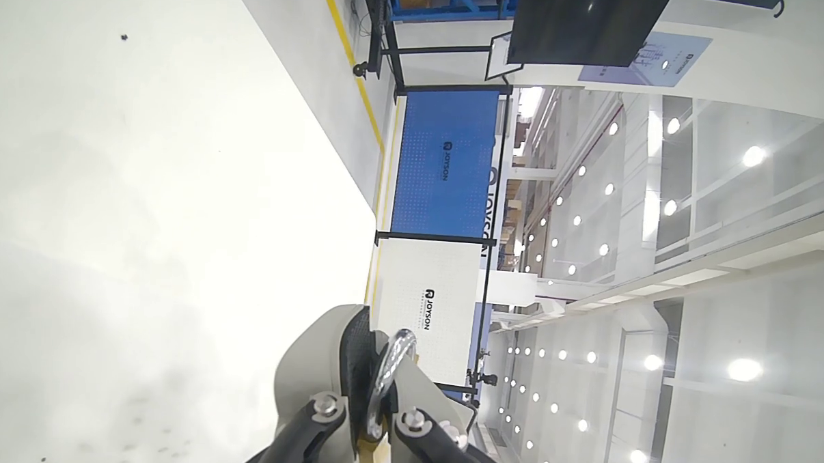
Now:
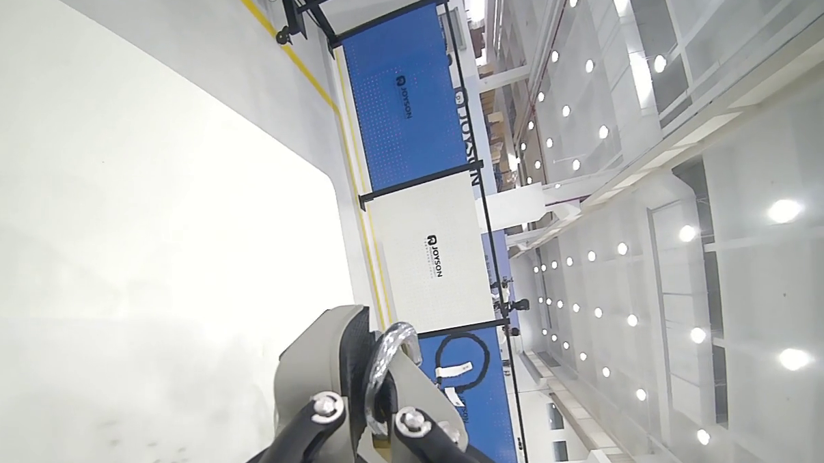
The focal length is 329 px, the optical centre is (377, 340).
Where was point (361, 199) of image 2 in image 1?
[377, 234]
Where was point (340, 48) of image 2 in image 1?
[404, 98]
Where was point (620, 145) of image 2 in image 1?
[615, 266]
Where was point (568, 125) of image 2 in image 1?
[575, 233]
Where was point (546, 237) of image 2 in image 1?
[527, 325]
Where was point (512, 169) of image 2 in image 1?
[515, 253]
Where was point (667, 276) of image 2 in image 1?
[624, 394]
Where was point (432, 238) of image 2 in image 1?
[430, 292]
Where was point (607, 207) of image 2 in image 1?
[588, 316]
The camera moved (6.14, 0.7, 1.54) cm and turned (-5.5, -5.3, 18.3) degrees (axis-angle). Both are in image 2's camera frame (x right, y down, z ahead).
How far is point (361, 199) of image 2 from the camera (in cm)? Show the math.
Match in image 1: (377, 234)
Lens distortion: small
Without the rotation = (377, 234) rotated by (5.5, 5.3, -18.3) degrees = (368, 199)
Shift in x = 368 − 361 = 7 px, too small to triangulate
Depth ≈ 315.4 cm
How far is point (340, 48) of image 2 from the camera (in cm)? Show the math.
Match in image 1: (404, 98)
Lens distortion: too large to triangulate
Depth ≈ 294.7 cm
